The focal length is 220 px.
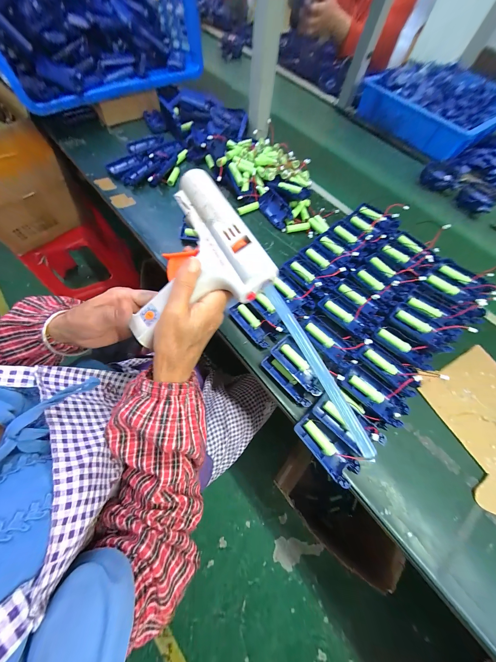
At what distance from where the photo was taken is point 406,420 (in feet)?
1.080

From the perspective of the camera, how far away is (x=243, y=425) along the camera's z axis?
0.476 m

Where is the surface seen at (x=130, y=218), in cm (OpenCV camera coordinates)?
(-25.0, -23.9, 46.1)

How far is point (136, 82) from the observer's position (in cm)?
54.0

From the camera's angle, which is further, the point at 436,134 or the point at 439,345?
the point at 436,134

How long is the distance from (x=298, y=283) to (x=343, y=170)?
0.459m

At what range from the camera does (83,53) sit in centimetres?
50.9

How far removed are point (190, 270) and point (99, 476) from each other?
0.212m

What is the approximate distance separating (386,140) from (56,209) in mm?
1016

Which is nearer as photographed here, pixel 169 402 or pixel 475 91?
pixel 169 402

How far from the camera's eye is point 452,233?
53.8cm

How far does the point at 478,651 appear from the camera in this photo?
2.302ft

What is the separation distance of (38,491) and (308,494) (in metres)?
0.953

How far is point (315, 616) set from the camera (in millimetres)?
751

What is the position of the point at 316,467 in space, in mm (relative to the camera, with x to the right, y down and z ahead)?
(288, 570, 905)

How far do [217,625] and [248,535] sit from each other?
0.246 meters

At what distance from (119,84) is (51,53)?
0.128 meters

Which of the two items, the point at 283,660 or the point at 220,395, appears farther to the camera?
the point at 283,660

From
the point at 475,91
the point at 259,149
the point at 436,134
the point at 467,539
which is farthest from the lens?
the point at 475,91

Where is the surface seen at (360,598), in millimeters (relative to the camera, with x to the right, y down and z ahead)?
(397, 949, 770)

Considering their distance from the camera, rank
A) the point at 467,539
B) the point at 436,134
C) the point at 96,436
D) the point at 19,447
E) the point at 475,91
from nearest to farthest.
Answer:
1. the point at 19,447
2. the point at 96,436
3. the point at 467,539
4. the point at 436,134
5. the point at 475,91

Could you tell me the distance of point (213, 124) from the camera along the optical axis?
561 mm

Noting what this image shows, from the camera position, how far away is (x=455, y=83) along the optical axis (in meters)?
0.684
